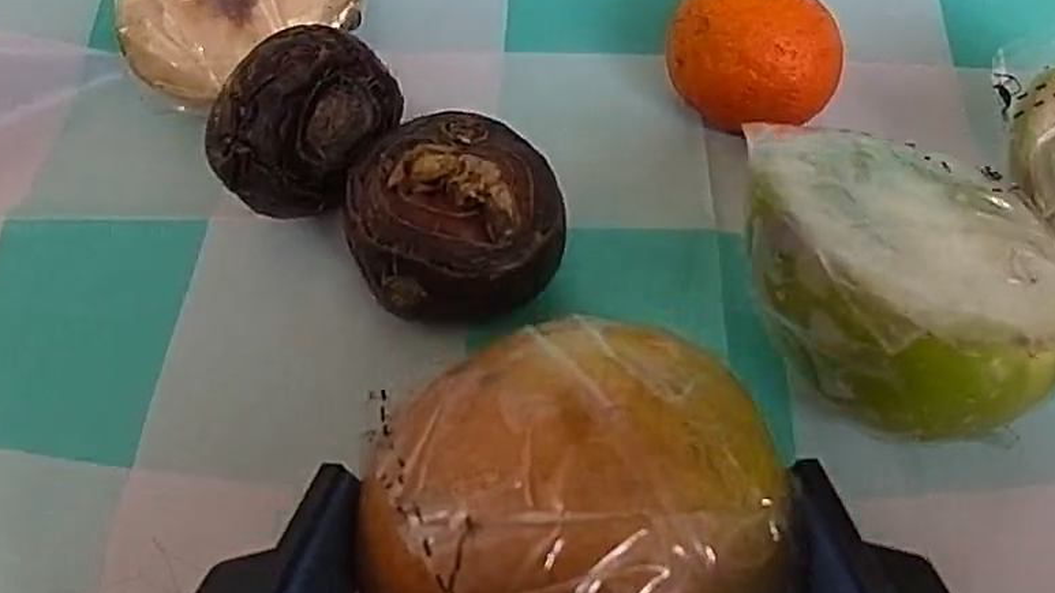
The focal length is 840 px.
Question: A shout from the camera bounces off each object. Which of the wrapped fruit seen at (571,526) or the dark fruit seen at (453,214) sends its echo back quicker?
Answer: the wrapped fruit

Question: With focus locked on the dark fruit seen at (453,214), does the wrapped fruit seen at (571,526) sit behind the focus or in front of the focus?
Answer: in front of the focus

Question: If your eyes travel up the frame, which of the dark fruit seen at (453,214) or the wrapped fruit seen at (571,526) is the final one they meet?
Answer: the dark fruit

